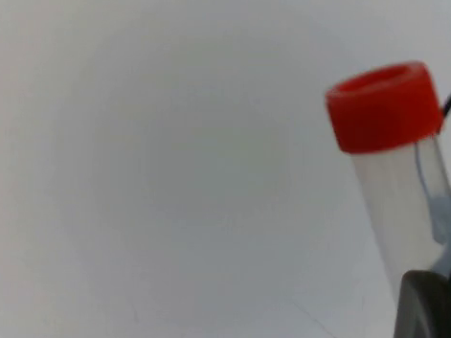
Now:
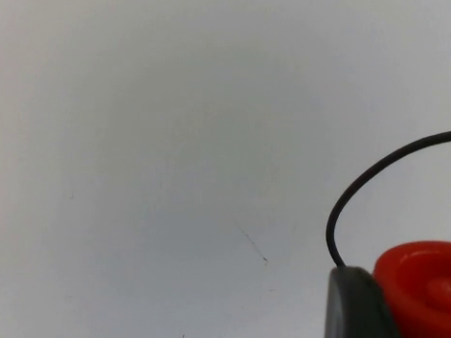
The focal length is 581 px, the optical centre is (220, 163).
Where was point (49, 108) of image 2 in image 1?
[95, 241]
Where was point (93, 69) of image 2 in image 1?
[127, 195]
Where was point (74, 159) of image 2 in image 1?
[128, 282]
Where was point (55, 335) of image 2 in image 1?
out of view
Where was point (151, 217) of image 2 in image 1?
[215, 320]
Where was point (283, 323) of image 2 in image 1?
out of view
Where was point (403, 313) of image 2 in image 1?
on the gripper
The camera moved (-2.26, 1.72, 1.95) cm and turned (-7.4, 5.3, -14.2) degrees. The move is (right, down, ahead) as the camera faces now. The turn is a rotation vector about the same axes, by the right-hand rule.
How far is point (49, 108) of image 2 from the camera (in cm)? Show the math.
Match in image 1: (95, 241)
Lens distortion: small
With the camera's turn undone = (95, 241) rotated by (7.4, -5.3, 14.2) degrees = (32, 127)
Parallax in y = 127 - 108 = 19 px
Pixels from centre = 127 - 163 = -36 px
Depth = (focal length · move down - pixels from centre · move ahead) / parallax = (581 · 1.72 - (-36) · 1.95) / 19 = (999.32 - (-70.2)) / 19 = 1069.52 / 19 = 56.3 cm
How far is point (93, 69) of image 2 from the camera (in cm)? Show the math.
Match in image 1: (127, 195)
Lens distortion: small
With the camera's turn undone = (127, 195) rotated by (7.4, -5.3, 14.2) degrees = (75, 89)
Parallax in y = 89 - 69 = 20 px
Pixels from centre = 89 - 163 = -74 px
Depth = (focal length · move down - pixels from centre · move ahead) / parallax = (581 · 1.72 - (-74) · 1.95) / 20 = (999.32 - (-144.3)) / 20 = 1143.62 / 20 = 57.2 cm
